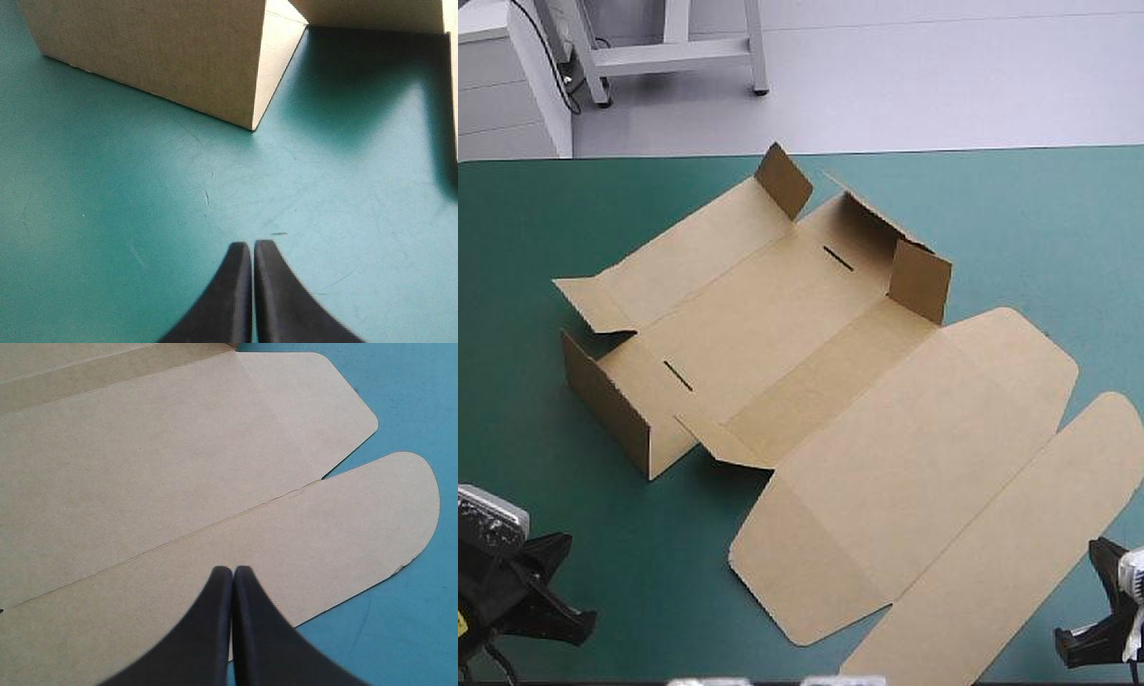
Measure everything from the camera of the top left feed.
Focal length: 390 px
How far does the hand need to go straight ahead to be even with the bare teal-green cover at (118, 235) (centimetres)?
11.1 cm
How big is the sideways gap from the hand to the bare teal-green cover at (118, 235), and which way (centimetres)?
left 8.1 cm
